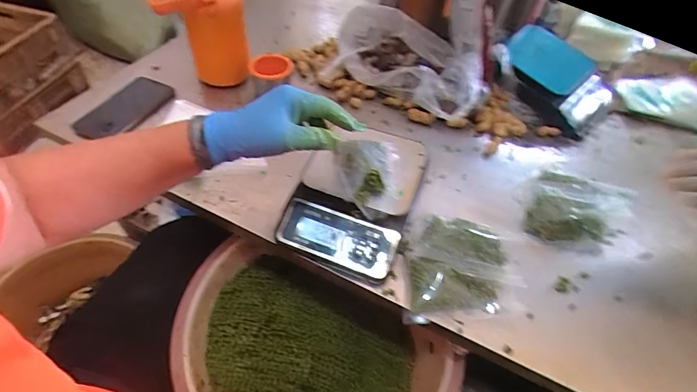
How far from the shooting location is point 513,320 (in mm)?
440

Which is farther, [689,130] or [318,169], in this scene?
[689,130]

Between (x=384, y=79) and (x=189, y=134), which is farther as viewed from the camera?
(x=384, y=79)

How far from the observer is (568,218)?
0.53 metres

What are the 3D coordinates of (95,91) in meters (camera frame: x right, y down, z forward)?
(-0.962, -0.398, 1.483)

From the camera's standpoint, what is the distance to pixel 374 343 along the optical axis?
0.62 metres

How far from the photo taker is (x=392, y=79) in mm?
654

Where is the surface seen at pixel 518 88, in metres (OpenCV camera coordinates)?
(0.308, -0.196, 0.709)

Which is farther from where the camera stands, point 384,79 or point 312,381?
point 384,79

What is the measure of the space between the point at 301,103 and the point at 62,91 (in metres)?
1.34

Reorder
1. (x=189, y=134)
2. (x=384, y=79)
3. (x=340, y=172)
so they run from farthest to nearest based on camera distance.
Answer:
(x=384, y=79), (x=340, y=172), (x=189, y=134)

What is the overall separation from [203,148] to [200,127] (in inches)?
0.83

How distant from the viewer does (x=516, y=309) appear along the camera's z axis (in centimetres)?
44.7

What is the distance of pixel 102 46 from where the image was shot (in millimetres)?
1603

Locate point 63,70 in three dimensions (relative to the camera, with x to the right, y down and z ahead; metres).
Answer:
(-0.969, -0.428, 1.327)

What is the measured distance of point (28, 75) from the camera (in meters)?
1.17

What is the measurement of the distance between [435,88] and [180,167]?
0.46 meters

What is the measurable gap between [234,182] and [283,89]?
0.666ft

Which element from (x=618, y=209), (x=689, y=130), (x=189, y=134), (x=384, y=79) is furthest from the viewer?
(x=689, y=130)

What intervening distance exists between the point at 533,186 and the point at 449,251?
21.7 cm

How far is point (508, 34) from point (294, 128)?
618 mm

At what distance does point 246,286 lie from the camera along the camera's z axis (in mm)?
587

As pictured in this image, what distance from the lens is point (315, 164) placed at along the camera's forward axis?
49.7 cm
